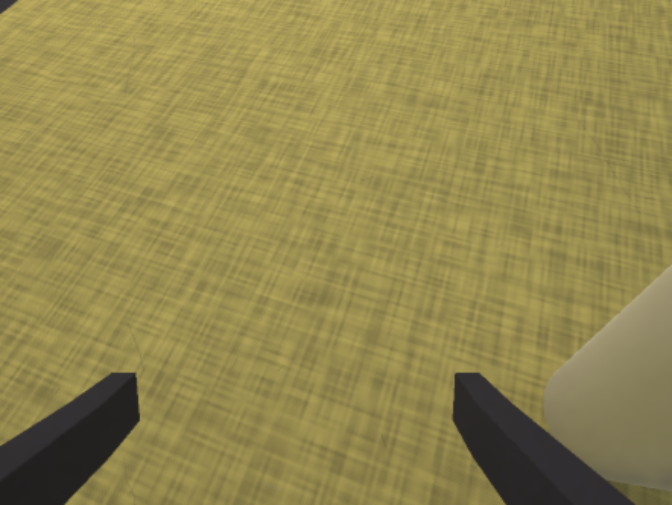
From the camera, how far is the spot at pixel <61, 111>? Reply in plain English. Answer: The camera is 30.9 cm from the spot at pixel <61, 111>.
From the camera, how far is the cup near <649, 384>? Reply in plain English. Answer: The camera is 11.0 cm from the cup near <649, 384>.
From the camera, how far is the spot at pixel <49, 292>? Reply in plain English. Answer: The camera is 22.9 cm from the spot at pixel <49, 292>.
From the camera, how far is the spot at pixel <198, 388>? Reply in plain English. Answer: The camera is 19.9 cm from the spot at pixel <198, 388>.
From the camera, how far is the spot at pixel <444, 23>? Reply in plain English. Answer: The camera is 34.9 cm from the spot at pixel <444, 23>.
